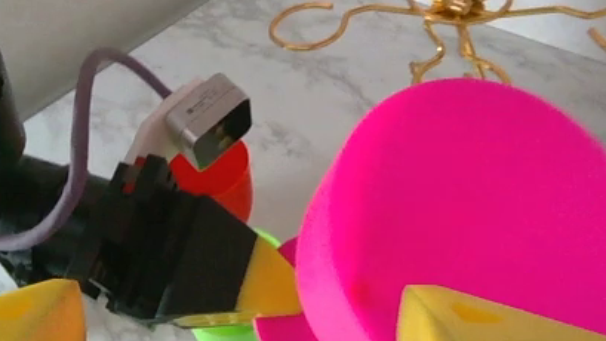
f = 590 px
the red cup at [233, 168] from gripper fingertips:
414mm.
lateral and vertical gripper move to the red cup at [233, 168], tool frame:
Left by 9mm / down by 202mm.
